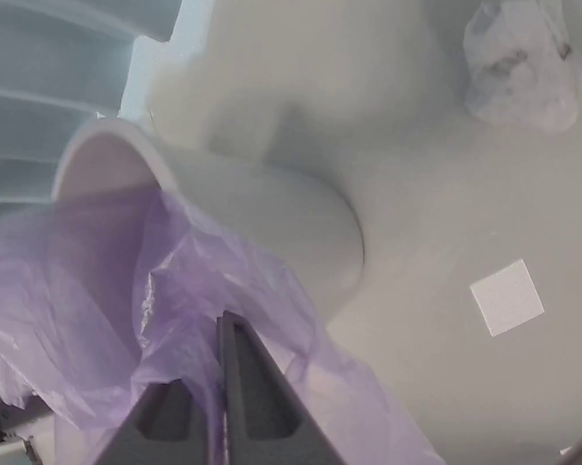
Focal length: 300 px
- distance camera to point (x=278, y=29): 12.9in
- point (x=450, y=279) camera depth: 11.1in
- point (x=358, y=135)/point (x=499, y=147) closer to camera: point (x=499, y=147)
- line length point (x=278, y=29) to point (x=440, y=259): 12.8in
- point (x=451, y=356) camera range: 11.0in
